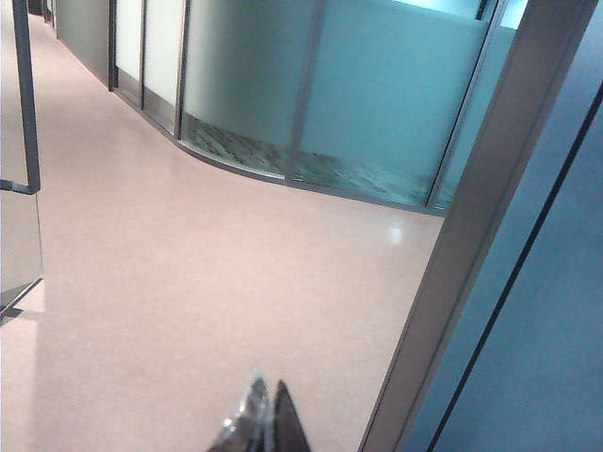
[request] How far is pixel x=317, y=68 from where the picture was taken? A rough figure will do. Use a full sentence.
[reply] The depth of pixel x=317, y=68 is 2.6 meters.
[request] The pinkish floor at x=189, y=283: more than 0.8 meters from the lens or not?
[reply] yes
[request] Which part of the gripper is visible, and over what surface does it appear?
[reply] The pointed tips of the gripper appear over the floor.
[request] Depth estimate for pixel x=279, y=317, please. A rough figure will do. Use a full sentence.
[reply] By my estimate, pixel x=279, y=317 is 1.6 meters from the camera.
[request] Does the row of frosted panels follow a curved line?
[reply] Yes, the row of frosted panels follows a curved line.
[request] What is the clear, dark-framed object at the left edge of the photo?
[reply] A glass door or panel
